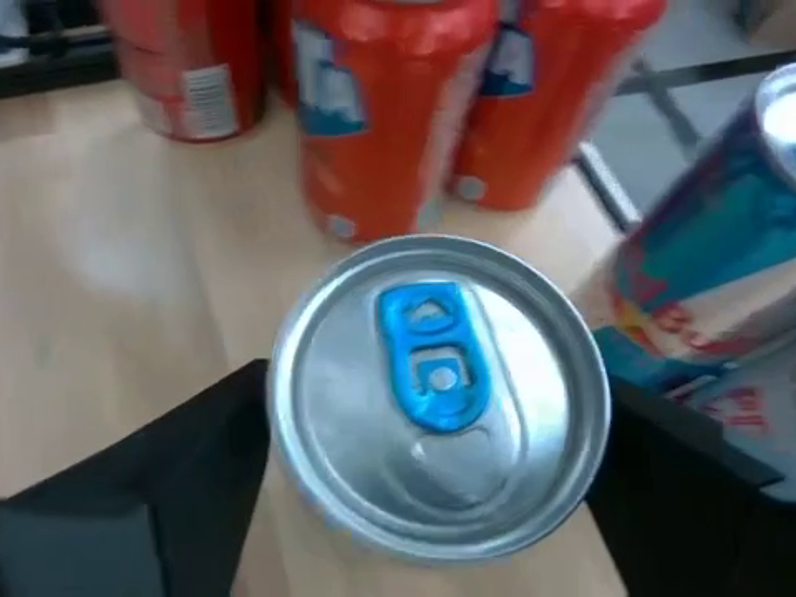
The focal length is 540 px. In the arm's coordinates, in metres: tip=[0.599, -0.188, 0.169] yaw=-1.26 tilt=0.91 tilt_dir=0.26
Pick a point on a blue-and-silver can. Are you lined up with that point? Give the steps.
Blue-and-silver can: at (776, 249)
Going straight down, the gripper lands at: (425, 385)
Error right in the picture ≈ 0.080 m
Error up in the picture ≈ 0.029 m
Picture right, in the arm's axes = (cos(yaw), sin(yaw)) = (cos(-1.26), sin(-1.26)) = (0.306, -0.952)
Picture up, in the arm's axes = (-sin(yaw), cos(yaw)) = (0.952, 0.306)
Move = error right × picture right + error up × picture up = 0.080 × (0.306, -0.952) + 0.029 × (0.952, 0.306) = (0.052, -0.067) m
New position = tip + move = (0.599, -0.188) + (0.052, -0.067) = (0.651, -0.255) m
Distance to move = √(0.052² + (-0.067)²) = 0.085 m
Lined up (within 0.02 m)? 0.085 ≥ 0.02, so no
